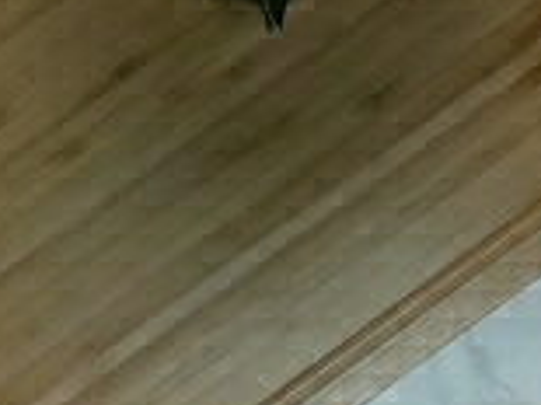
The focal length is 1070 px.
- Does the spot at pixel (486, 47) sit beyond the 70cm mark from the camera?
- no
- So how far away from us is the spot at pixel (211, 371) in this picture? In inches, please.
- 16.8in from the camera.
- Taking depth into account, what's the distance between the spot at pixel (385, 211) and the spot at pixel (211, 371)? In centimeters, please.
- Somewhere around 9.4cm.
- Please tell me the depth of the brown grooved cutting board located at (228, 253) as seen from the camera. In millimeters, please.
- 430mm, roughly.
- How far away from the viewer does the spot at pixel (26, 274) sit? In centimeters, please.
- It's about 43.3cm away.
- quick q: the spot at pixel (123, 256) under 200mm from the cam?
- no
